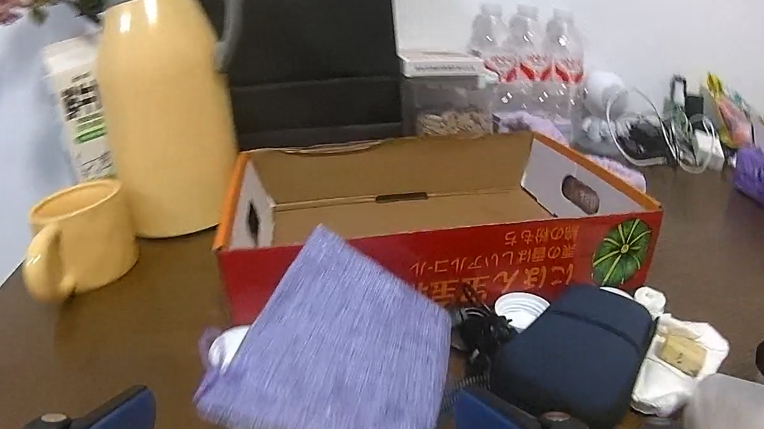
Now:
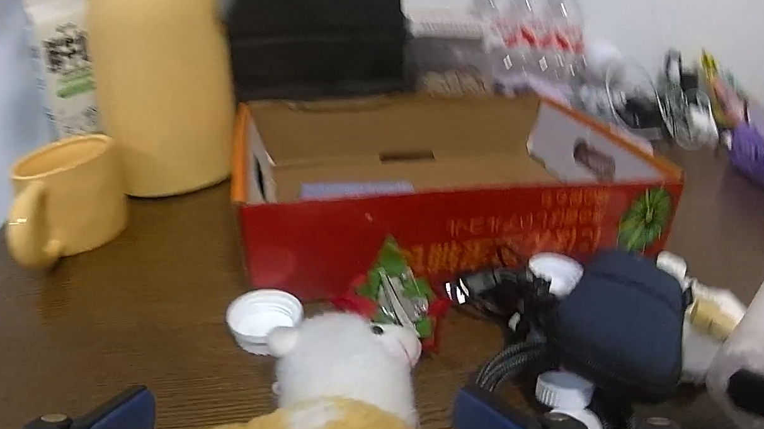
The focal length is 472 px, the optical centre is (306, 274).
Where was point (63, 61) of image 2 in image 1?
[80, 109]
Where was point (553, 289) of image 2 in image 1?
[513, 326]
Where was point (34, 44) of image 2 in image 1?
[53, 92]
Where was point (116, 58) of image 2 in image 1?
[124, 109]
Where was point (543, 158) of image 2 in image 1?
[535, 193]
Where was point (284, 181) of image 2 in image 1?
[282, 223]
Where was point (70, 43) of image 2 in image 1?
[86, 91]
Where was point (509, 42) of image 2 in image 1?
[508, 77]
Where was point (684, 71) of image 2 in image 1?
[690, 95]
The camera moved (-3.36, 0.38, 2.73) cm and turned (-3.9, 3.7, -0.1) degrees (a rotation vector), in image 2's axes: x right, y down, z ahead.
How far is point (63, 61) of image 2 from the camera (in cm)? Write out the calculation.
Match in image 1: (80, 109)
Lens distortion: too large to triangulate
Depth by eye: about 43.2 cm
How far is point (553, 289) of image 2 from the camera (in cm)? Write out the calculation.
Match in image 1: (513, 326)
Lens distortion: too large to triangulate
Depth by eye: about 25.6 cm
